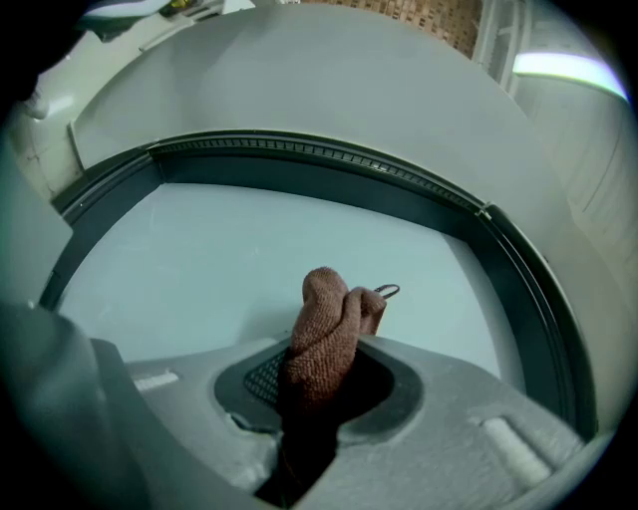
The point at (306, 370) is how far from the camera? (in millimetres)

About 67 mm

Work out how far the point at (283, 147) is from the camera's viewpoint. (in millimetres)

About 200 mm

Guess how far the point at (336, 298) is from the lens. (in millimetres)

About 90 mm

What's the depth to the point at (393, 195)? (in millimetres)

About 245 mm

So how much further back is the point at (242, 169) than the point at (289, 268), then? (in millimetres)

About 75 mm

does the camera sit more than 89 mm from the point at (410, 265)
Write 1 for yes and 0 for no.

1

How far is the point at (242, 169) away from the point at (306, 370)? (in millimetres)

About 295 mm

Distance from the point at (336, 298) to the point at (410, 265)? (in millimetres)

About 158 mm

